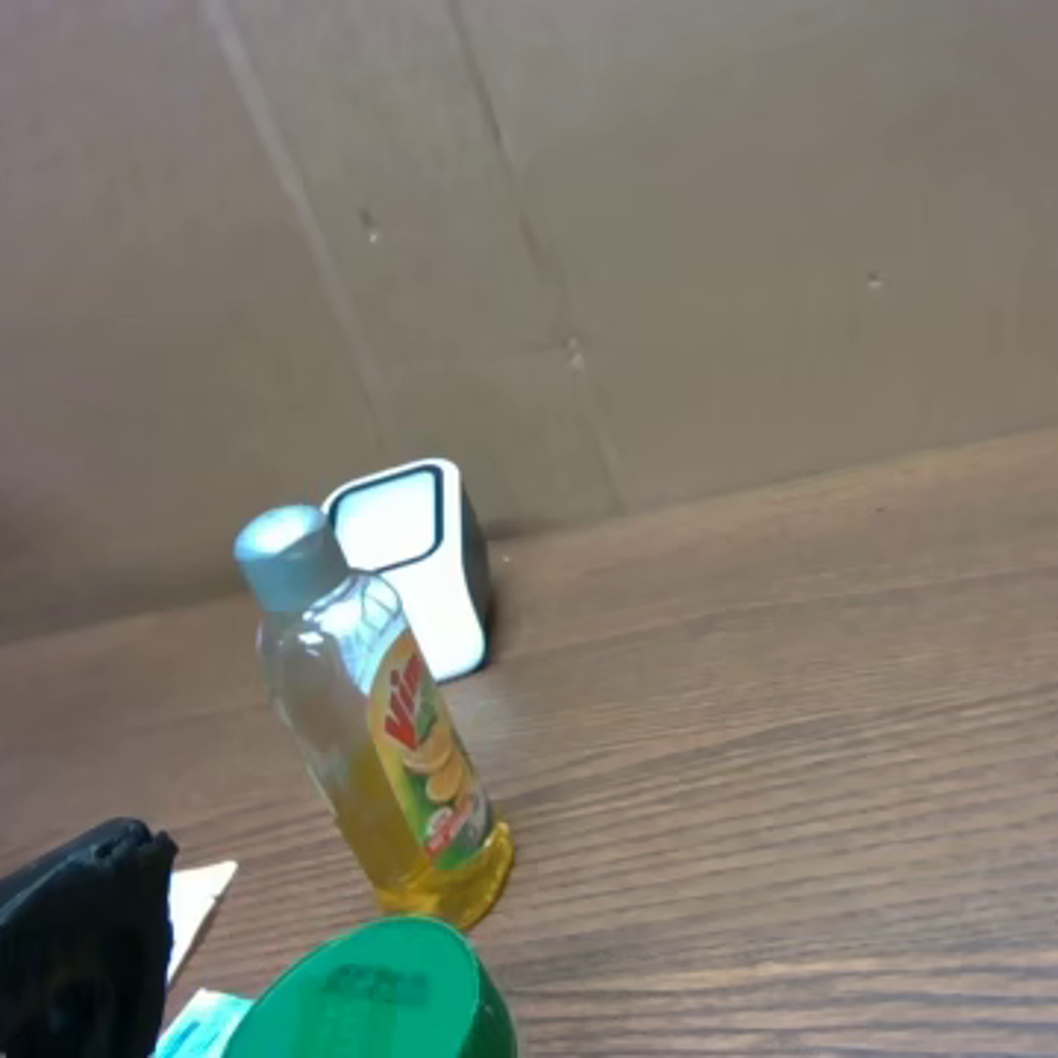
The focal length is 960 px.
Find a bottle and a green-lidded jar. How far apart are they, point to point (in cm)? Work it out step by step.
Bottle: at (357, 695), depth ≈ 31.5 cm
Green-lidded jar: at (389, 997), depth ≈ 22.6 cm
Gap in the image plane ≈ 6.7 cm
Depth gap = 31.5 − 22.6 = 8.9 cm
Straight-line distance = √(gap in the image plane² + depth gap²) = √(6.7² + 8.9²) = 11.1 cm
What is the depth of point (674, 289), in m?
0.59
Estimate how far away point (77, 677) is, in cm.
67.3
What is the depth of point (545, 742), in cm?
44.7
